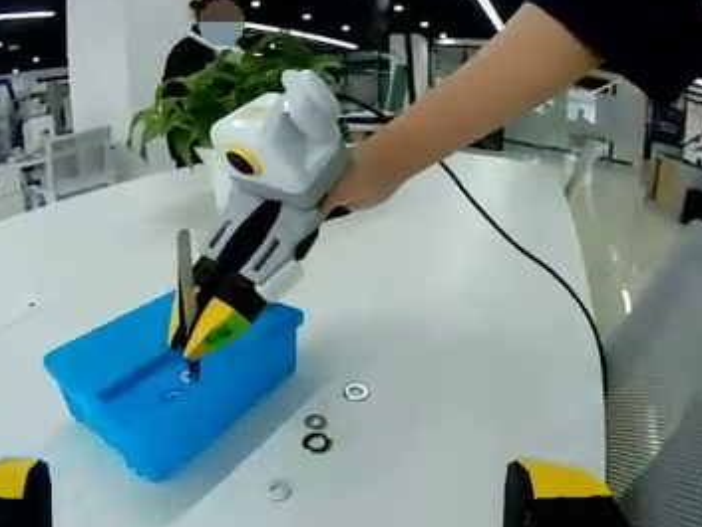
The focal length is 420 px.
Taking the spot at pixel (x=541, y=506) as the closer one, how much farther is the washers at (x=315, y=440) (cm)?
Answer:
~18.2 centimeters
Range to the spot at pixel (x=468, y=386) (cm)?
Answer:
~32.1 centimeters
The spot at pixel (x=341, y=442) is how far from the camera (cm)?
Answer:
~26.1 centimeters
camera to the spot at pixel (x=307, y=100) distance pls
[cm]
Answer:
~23.9 centimeters
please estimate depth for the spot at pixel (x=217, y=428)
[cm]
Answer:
~25.3 centimeters
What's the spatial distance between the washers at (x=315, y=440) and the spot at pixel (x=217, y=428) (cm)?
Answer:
~6.6 centimeters
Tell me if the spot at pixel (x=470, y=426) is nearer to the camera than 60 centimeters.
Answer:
Yes
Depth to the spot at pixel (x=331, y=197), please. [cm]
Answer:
~29.4 centimeters
